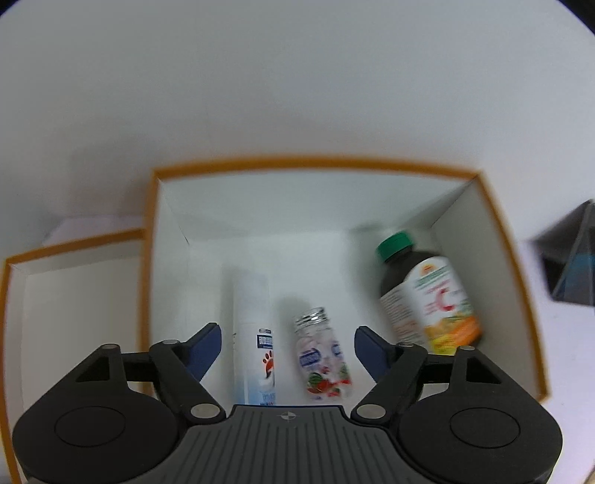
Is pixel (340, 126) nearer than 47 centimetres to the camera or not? yes
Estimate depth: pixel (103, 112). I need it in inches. about 7.0 inches
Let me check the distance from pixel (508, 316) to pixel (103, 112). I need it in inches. about 16.6 inches
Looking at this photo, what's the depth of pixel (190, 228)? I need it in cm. about 28.2 centimetres
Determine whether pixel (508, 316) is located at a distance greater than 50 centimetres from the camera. no
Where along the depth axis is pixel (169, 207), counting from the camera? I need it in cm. about 24.4 centimetres
